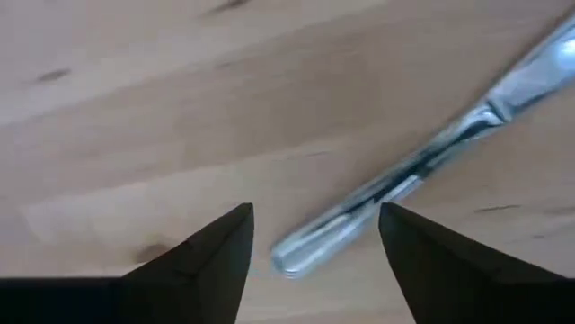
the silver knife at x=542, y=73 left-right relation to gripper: right
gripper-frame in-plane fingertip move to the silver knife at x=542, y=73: right by 81 mm and up by 50 mm
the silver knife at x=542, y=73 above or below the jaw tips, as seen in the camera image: above
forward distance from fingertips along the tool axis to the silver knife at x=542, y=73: 14 mm
